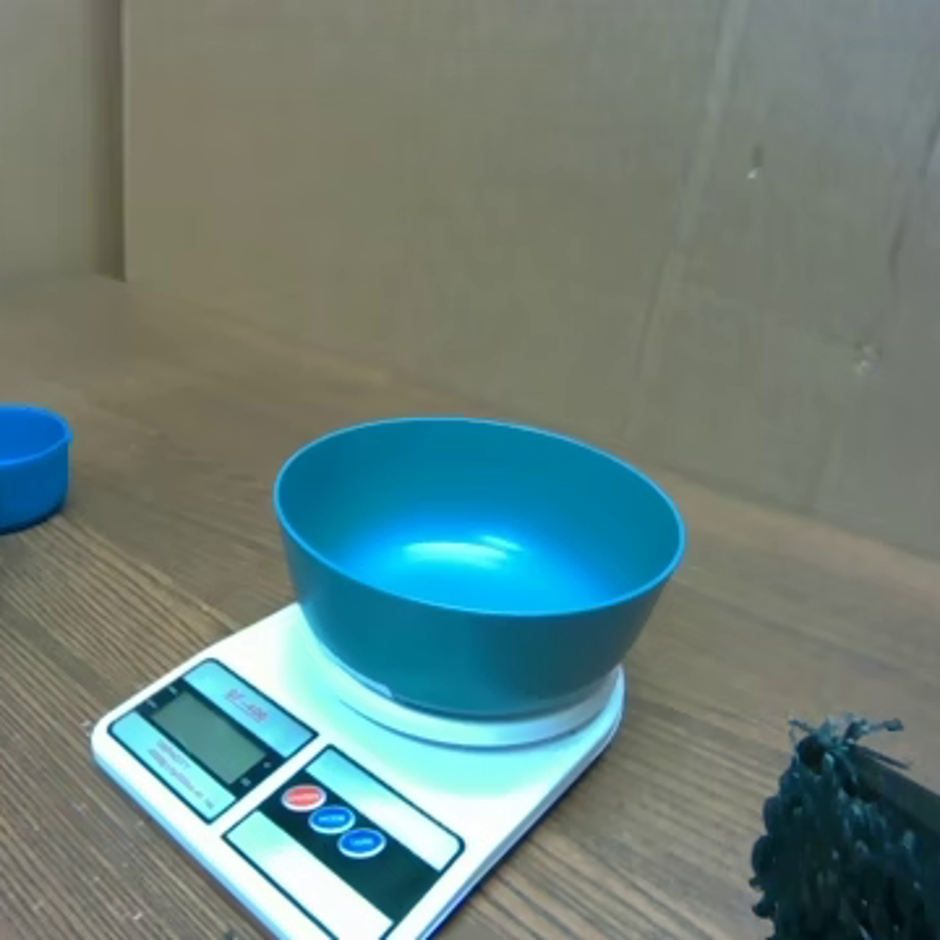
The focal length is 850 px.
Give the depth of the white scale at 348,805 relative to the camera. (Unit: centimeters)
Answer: Approx. 30 centimeters.
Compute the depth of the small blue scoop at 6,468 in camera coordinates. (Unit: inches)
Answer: Approx. 19 inches.
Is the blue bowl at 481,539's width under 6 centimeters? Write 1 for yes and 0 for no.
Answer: 0
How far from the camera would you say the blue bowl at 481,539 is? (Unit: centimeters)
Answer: Approx. 42 centimeters.
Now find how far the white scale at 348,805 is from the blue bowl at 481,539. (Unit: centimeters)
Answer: Approx. 16 centimeters.
